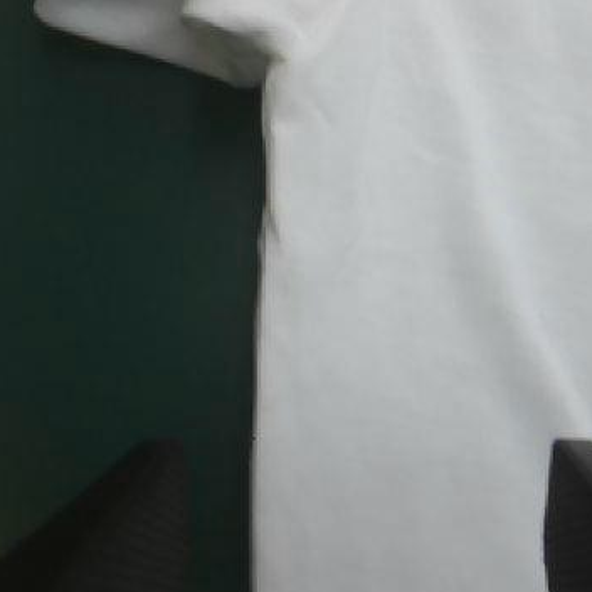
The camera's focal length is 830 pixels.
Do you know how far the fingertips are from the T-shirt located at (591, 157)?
Estimated at 0.124 m.
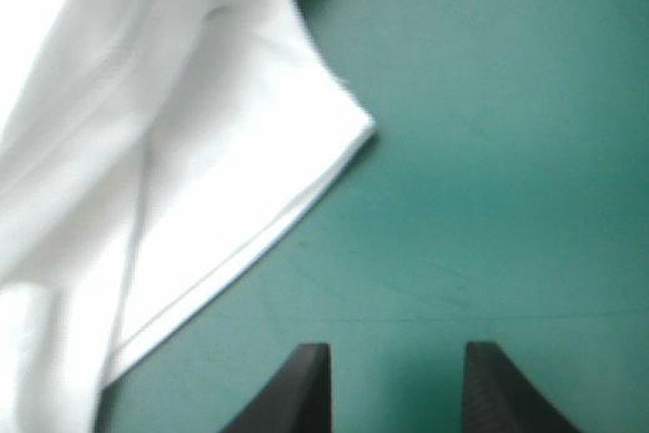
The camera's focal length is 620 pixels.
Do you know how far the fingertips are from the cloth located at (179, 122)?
Estimated at 0.125 m.
